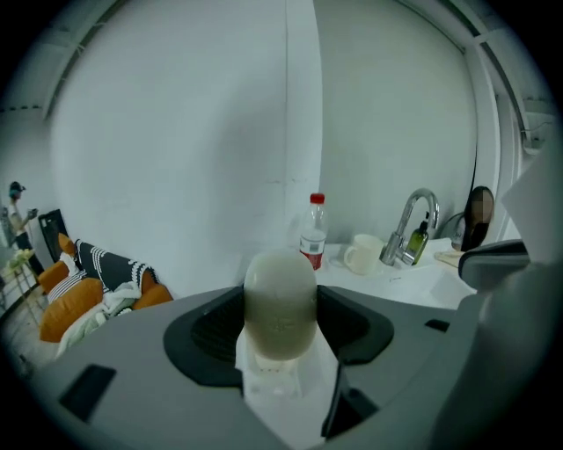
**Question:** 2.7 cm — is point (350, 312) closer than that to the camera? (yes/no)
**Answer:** No.

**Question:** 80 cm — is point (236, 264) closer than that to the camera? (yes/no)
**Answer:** Yes.

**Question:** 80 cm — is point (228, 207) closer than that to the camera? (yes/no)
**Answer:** Yes.

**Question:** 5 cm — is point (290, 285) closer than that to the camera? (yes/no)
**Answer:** No.

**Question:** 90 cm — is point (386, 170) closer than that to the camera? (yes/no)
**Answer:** Yes.

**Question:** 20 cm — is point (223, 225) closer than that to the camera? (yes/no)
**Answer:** No.

